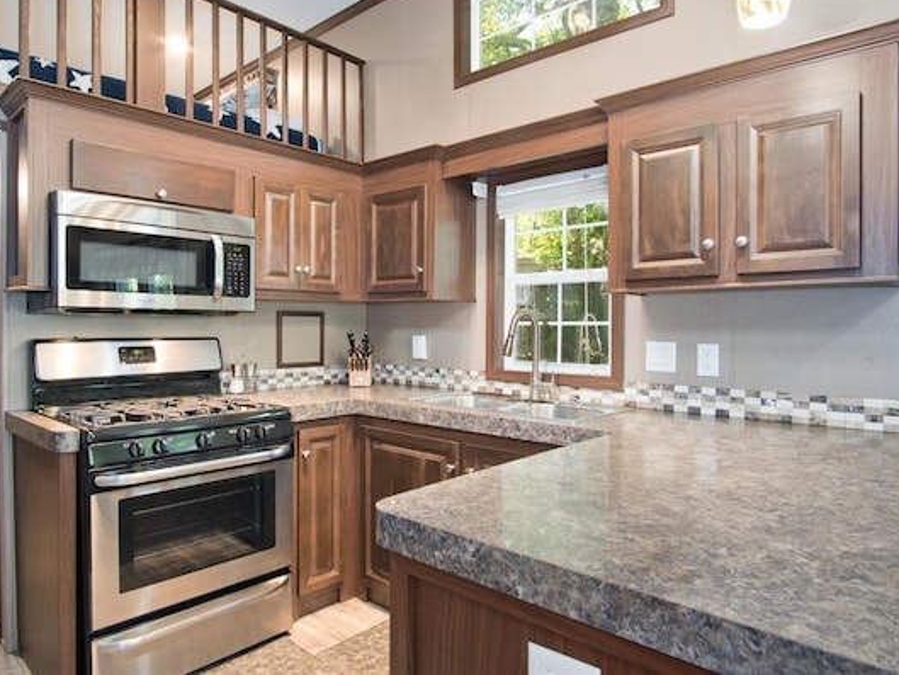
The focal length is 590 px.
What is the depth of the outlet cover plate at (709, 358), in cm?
230.5
